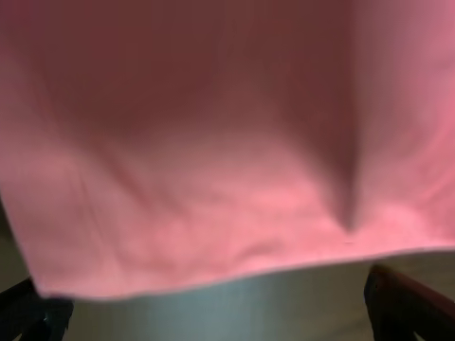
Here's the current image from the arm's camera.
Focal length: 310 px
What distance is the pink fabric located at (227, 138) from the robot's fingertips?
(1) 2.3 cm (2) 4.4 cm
2
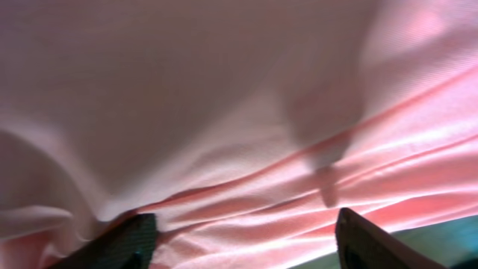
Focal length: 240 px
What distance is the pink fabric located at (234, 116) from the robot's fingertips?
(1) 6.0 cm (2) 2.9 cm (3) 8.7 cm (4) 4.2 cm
4
